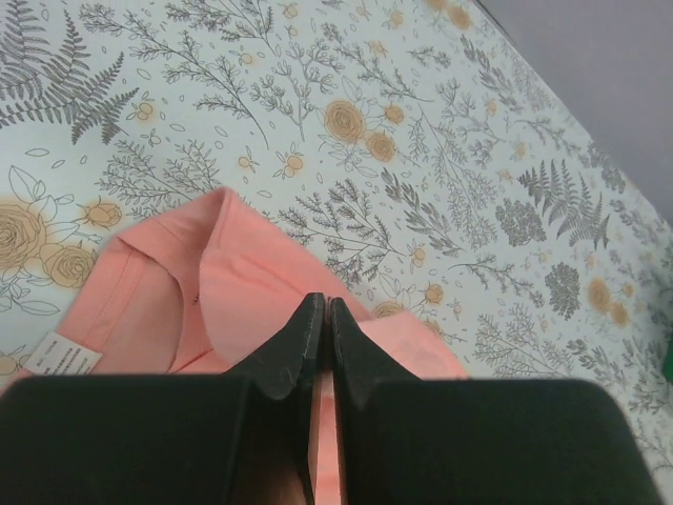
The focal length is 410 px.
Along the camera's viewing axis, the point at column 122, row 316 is 10.5 in out.
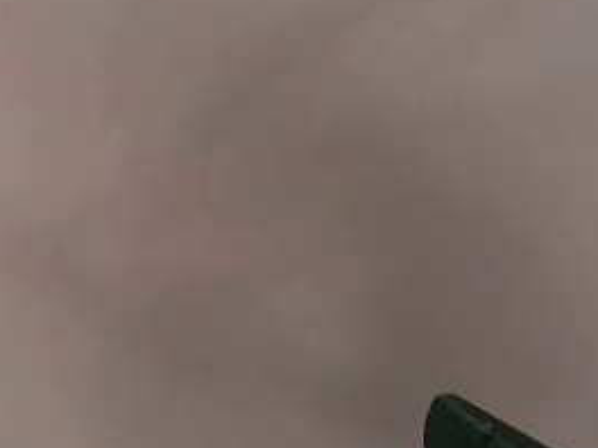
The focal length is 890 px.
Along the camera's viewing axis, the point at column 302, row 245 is 8.8 in out.
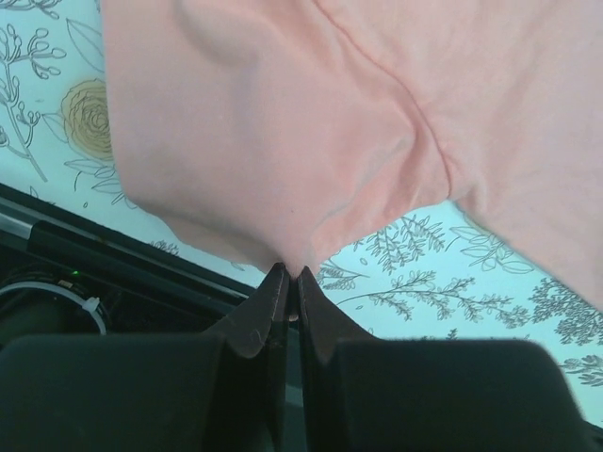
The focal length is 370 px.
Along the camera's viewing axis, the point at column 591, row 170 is 7.8 in out.
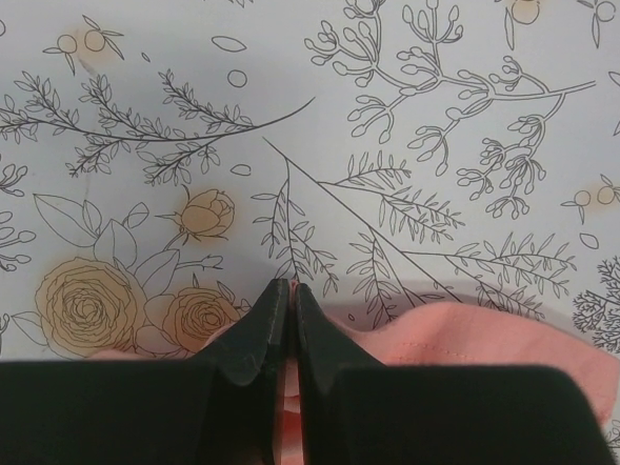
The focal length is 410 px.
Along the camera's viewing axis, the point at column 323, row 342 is 3.5 in out.
